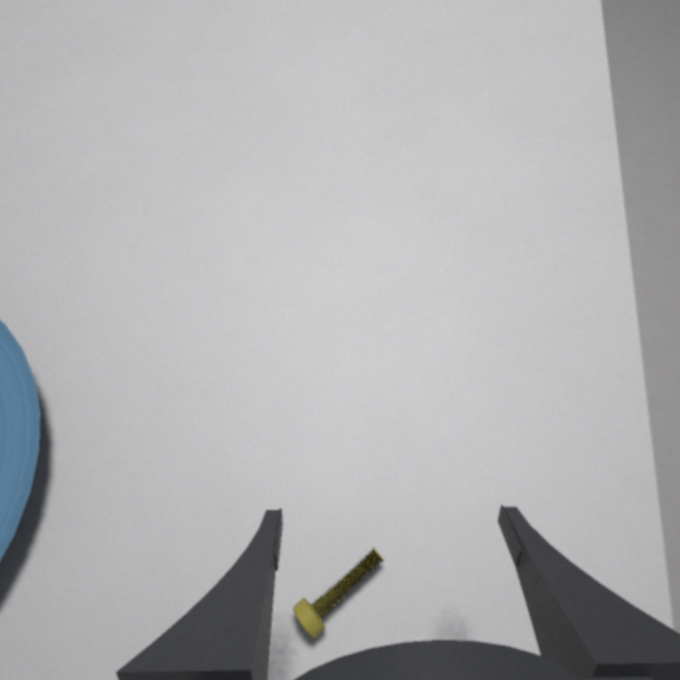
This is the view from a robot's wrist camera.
From the lens, the bolt located at (333, 594) is about 20.7 cm away.
Between the surface at (321, 424) and the surface at (399, 632), the one that comes first in depth is the surface at (399, 632).
Of the surface at (165, 610) and the surface at (26, 21), the more remote from the camera is the surface at (26, 21).
